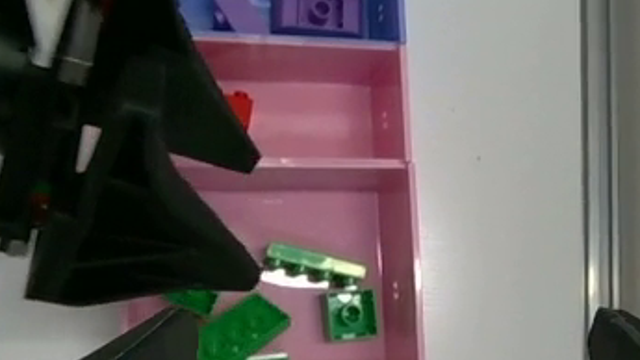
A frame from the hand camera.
Can you tell me which way the gripper should slide sideways to avoid the pink tray @ (331, 190)?
A: right
B: left
A: right
Toward the large green lego brick @ (249, 325), how far does the pink tray @ (331, 190) need to go in each camera direction: left/right, up/down, forward/back?
A: left 5 cm; up 8 cm; back 5 cm
B: right 5 cm; down 8 cm; back 5 cm
C: left 5 cm; down 8 cm; back 5 cm
D: right 5 cm; up 8 cm; back 5 cm
C: left 5 cm; down 8 cm; back 5 cm
